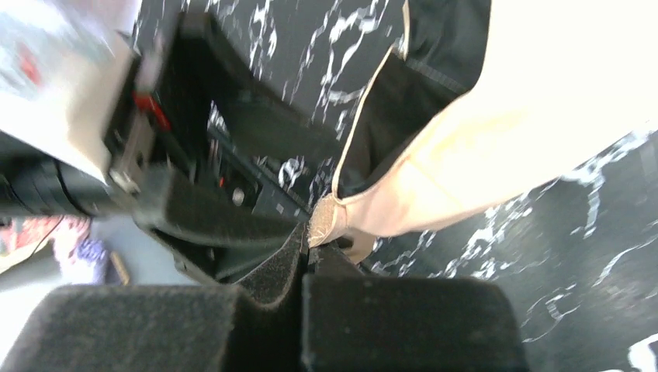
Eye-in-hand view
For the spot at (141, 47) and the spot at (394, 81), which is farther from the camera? the spot at (141, 47)
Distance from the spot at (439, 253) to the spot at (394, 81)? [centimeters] ~16.4 centimetres
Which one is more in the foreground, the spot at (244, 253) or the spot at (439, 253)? the spot at (244, 253)
